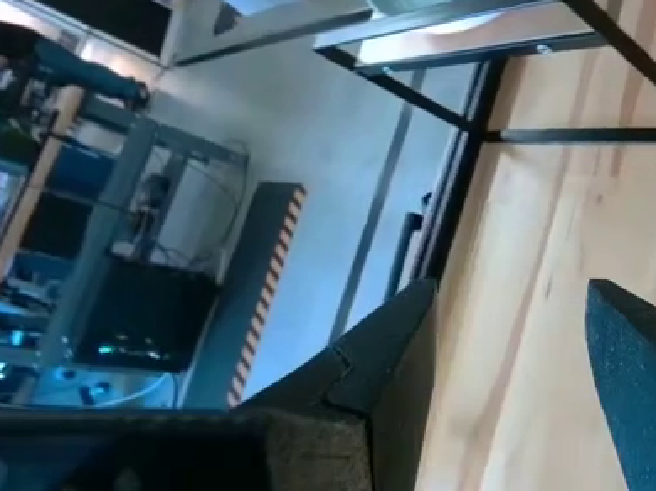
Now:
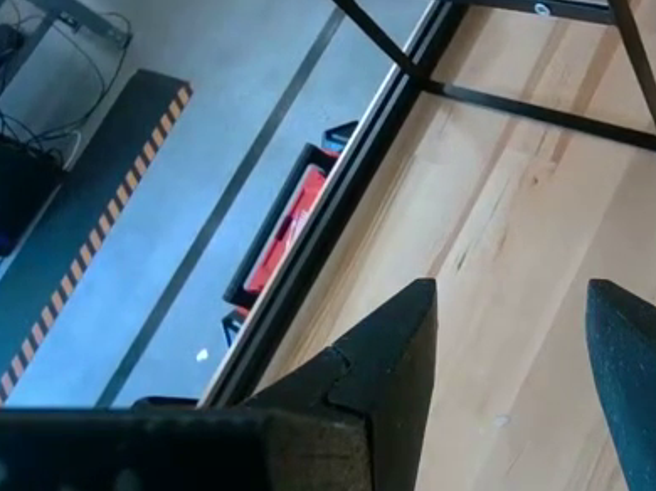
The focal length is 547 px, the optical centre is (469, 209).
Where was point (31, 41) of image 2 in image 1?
[174, 181]
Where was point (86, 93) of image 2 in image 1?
[223, 214]
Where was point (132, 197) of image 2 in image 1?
[274, 296]
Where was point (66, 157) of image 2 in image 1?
[217, 273]
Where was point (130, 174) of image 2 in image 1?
[269, 275]
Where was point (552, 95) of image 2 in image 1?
[598, 115]
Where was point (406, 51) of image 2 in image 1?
[459, 112]
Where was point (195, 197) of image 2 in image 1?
[326, 284]
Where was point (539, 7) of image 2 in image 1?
[540, 48]
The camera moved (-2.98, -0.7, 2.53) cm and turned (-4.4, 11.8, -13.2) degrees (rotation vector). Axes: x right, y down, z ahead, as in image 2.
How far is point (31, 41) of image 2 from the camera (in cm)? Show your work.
Same point in image 1: (174, 181)
Lens distortion: too large to triangulate
Depth ~ 251.1 cm
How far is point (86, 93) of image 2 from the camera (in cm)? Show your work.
Same point in image 1: (223, 214)
Lens distortion: small
With the camera's turn undone = (223, 214) rotated by (4.4, -11.8, 13.2) degrees = (82, 92)
Parallax in x = 82 - 86 = -4 px, too small to triangulate
Depth ~ 260.7 cm
